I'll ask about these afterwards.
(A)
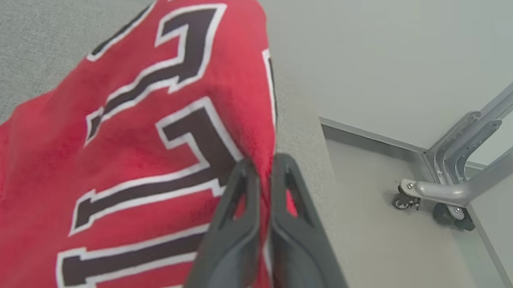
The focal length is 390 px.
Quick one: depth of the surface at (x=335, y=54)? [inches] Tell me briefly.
30.9 inches or so.

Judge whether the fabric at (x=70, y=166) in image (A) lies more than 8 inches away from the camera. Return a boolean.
False

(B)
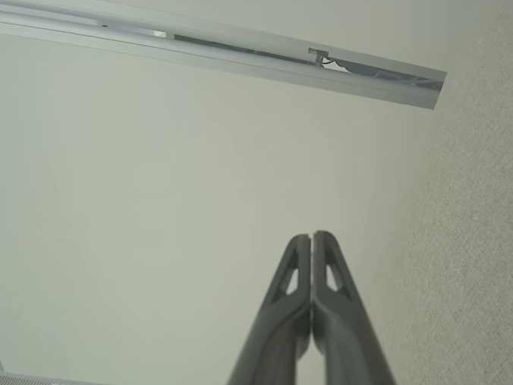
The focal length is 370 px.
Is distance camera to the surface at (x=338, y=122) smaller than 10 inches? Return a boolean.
False

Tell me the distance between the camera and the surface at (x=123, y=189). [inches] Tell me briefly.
Roughly 32.9 inches.

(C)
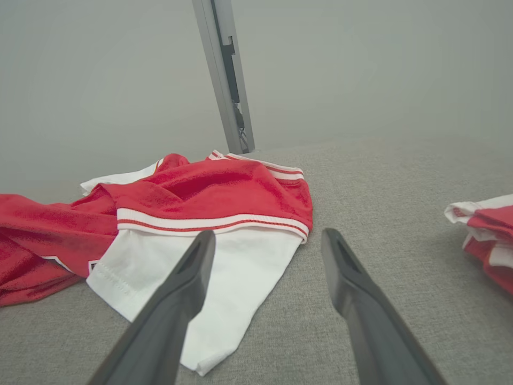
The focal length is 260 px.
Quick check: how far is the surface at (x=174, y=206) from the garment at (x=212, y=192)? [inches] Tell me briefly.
Best guess: 1.5 inches.

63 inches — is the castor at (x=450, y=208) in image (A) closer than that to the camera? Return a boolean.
True

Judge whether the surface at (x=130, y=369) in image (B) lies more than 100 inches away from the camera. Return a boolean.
False

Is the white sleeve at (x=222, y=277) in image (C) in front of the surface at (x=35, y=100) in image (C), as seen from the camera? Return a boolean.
True

